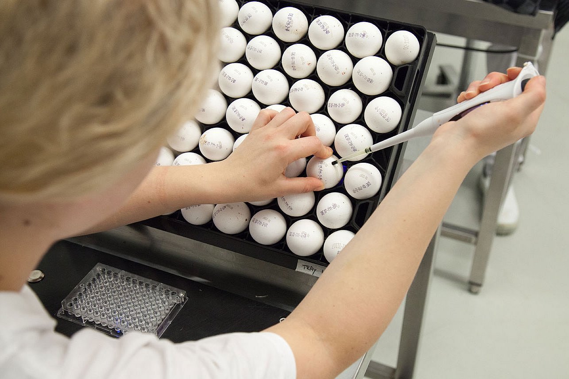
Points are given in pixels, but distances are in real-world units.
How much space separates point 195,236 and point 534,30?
0.89 m

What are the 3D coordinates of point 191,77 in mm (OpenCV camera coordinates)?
(-75, -92, 404)

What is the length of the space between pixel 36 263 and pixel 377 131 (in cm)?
54

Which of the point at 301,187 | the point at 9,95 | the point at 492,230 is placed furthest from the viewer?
the point at 492,230

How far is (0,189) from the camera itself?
0.37m

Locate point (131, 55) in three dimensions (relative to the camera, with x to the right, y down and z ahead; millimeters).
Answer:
(-113, -99, 365)

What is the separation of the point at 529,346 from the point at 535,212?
57cm

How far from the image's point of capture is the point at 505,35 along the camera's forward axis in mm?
1176

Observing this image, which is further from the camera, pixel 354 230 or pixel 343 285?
pixel 354 230

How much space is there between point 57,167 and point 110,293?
0.46m

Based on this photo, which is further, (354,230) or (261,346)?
(354,230)

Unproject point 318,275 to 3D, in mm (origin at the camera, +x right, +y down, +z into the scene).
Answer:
(52, 130, 750)

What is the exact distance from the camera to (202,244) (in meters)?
0.82

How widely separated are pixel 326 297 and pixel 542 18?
0.88 metres

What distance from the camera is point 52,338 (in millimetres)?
459

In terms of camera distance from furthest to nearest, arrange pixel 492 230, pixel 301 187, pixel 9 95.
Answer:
pixel 492 230 → pixel 301 187 → pixel 9 95

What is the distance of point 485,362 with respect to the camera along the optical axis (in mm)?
1479

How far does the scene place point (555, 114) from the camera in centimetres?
225

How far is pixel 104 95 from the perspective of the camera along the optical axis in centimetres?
37

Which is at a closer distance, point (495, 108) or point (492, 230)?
point (495, 108)

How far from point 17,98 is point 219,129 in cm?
52

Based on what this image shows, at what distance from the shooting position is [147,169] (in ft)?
1.52

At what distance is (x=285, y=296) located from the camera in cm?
79
